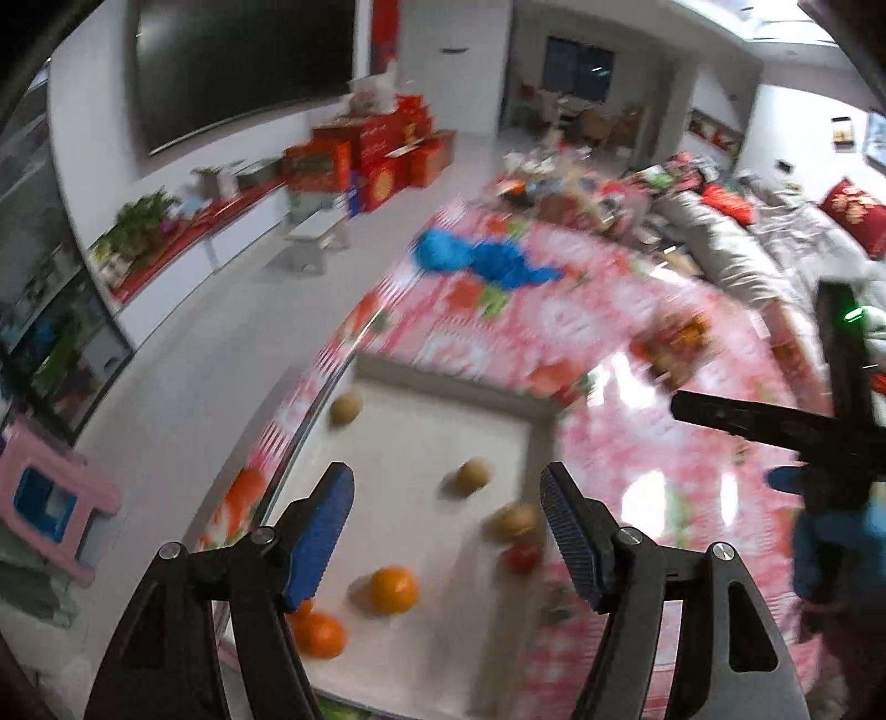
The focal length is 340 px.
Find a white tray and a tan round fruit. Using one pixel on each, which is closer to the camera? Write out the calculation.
White tray: at (447, 658), depth ≈ 19.1 cm
Tan round fruit: at (346, 409), depth ≈ 30.4 cm
Depths: 19.1 < 30.4
Closer to the camera: white tray
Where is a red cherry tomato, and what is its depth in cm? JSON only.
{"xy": [521, 558], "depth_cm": 23.2}
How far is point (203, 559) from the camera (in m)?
0.062
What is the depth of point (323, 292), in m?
1.305
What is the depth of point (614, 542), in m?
0.071
